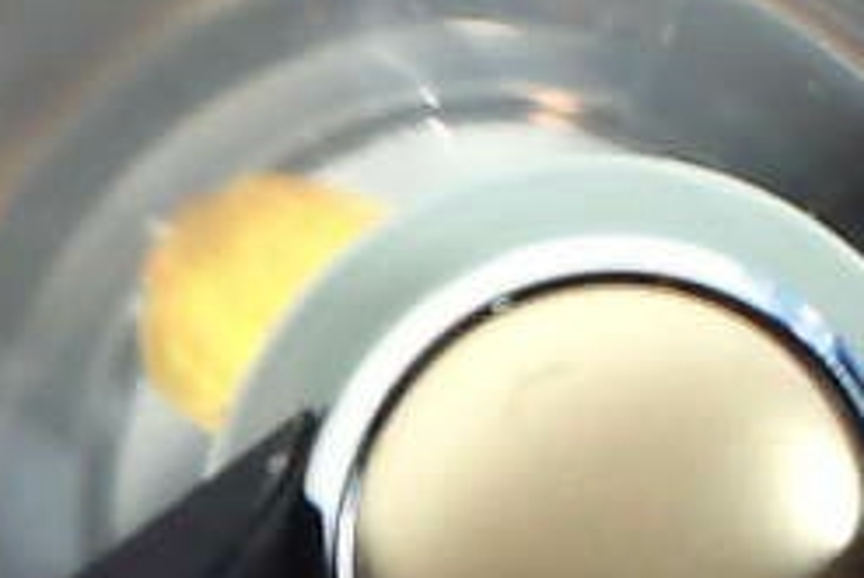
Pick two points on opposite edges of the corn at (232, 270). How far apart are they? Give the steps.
Actual size ≈ 3.1 cm
Opposite edges: (150, 380), (304, 176)
Size in the image = √((304 − 150)² + (380 − 176)²) = 256 px
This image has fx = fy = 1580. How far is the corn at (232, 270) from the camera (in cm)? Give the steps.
Depth = focal length × actual size ÷ size in the image = 1580 × 3.1 ÷ 256 = 19.1 cm
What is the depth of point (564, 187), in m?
0.140
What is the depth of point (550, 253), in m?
0.121
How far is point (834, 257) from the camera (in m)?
0.147
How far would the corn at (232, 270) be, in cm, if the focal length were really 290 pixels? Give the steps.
Depth = focal length × actual size ÷ size in the image = 290 × 3.1 ÷ 256 = 3.5 cm
